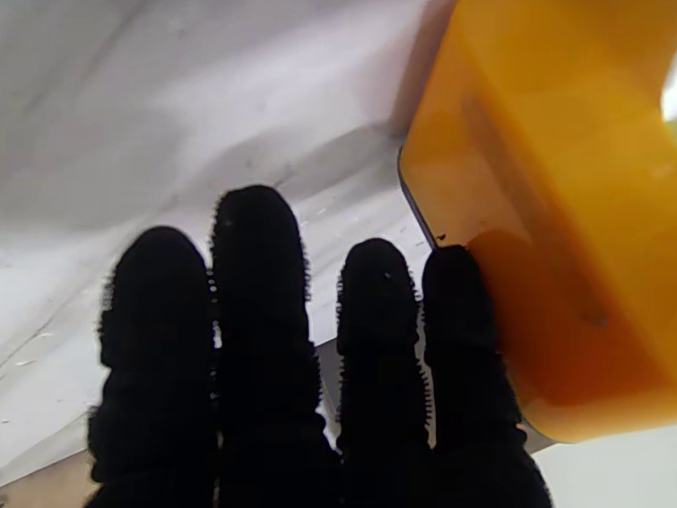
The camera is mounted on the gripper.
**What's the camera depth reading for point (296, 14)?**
Roughly 0.106 m from the viewpoint.

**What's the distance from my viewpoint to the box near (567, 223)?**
The depth is 0.095 m.

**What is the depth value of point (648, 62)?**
Roughly 0.105 m.

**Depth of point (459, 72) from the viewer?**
The camera is 0.112 m from point (459, 72).

